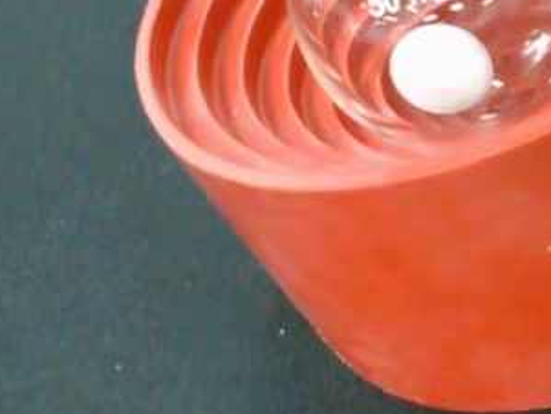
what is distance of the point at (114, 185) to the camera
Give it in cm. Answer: I'd estimate 23.8 cm.
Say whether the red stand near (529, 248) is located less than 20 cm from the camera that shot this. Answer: Yes.
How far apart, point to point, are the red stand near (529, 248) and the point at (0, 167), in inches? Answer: Around 6.3 in.
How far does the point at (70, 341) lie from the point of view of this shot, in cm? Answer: Around 21.2 cm.
